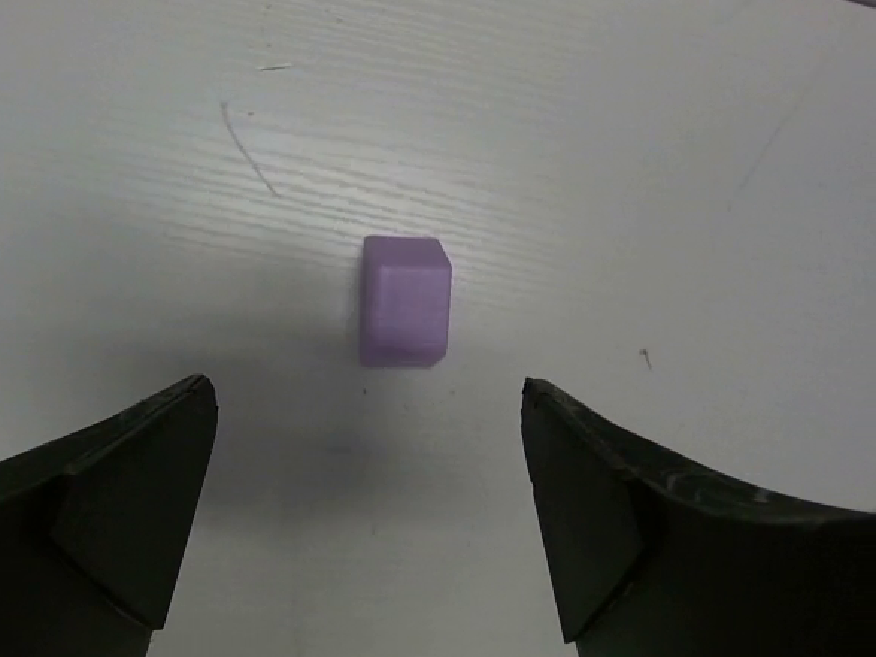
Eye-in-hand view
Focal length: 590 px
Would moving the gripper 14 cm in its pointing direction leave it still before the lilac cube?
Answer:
No
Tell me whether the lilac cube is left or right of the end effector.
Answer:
right
